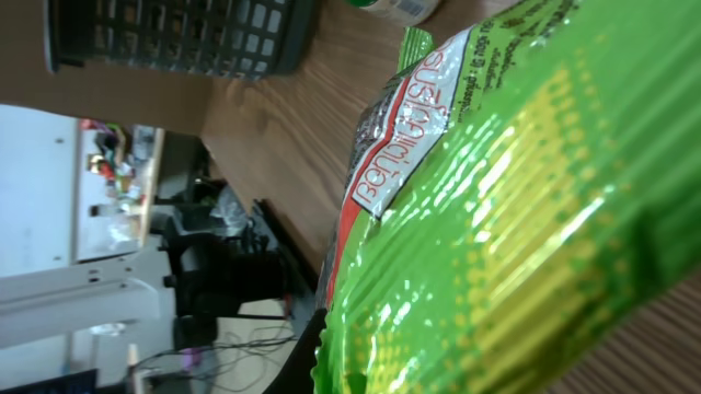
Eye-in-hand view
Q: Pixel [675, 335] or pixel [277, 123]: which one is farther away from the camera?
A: pixel [277, 123]
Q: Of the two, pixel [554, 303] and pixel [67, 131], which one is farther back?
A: pixel [67, 131]
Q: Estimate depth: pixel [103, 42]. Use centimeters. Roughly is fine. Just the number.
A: 36
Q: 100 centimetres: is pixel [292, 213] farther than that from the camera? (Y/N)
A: N.
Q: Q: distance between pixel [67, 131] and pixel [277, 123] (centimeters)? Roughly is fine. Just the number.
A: 203
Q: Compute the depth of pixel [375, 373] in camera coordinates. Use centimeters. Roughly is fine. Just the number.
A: 6
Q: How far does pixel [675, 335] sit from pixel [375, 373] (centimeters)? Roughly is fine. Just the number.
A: 22
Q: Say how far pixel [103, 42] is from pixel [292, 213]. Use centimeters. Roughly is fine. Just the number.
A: 29
